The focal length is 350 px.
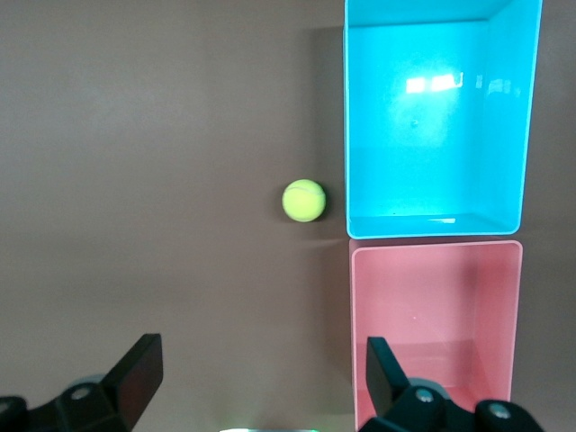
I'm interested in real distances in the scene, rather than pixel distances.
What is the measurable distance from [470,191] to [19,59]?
0.765 metres

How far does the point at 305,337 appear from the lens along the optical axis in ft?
2.084

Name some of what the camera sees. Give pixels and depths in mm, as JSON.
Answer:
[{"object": "ball", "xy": [304, 201], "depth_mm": 527}]

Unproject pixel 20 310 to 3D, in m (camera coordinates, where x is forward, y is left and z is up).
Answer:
(0.643, 0.503, -0.173)

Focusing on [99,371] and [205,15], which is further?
[99,371]

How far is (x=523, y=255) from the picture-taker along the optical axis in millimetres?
591

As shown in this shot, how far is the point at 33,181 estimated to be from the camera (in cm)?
59.5

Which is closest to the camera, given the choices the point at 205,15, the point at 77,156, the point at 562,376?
the point at 205,15

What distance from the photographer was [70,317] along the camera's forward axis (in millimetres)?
643

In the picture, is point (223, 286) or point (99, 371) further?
point (99, 371)

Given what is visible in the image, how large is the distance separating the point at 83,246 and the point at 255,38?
0.461m

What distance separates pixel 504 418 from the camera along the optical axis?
0.092 meters

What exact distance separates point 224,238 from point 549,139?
0.556 metres

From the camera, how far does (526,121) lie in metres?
0.457

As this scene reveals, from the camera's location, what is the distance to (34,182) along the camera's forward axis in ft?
1.950

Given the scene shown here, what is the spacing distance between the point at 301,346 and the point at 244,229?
242mm

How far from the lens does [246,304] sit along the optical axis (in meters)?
0.627

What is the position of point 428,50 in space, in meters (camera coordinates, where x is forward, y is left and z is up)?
(0.535, -0.215, 0.258)
